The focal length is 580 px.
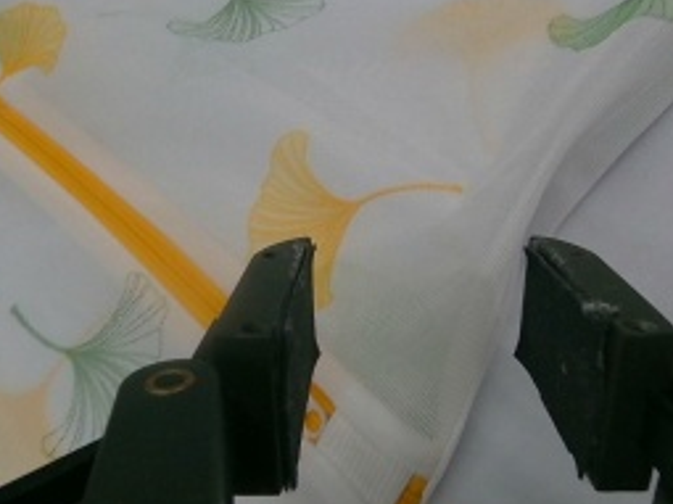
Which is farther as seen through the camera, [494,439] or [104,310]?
[104,310]

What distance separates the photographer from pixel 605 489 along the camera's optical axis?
73 mm

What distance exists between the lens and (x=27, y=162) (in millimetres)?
221

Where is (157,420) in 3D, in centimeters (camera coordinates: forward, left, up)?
(6.3, 1.9, -1.8)

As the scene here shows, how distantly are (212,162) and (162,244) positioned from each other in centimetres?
3.2

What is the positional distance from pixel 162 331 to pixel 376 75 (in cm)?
10.8

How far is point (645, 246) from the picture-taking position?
0.463ft

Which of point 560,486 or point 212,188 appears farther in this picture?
point 212,188

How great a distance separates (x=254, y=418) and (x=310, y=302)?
26mm

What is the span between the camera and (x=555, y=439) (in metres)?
0.126

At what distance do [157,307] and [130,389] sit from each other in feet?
0.374

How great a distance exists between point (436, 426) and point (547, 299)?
0.170 feet

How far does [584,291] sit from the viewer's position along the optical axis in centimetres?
7.8

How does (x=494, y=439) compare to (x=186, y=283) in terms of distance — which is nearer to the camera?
(x=494, y=439)

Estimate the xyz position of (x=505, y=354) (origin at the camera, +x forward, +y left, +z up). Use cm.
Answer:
(13.3, -4.0, -2.4)

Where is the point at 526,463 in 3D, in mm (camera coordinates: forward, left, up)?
(126, -43, -48)

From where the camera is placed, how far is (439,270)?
0.464 feet

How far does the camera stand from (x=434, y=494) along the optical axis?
125mm

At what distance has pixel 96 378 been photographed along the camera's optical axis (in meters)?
0.175

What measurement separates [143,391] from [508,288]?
0.308 ft

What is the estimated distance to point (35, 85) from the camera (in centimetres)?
24.0
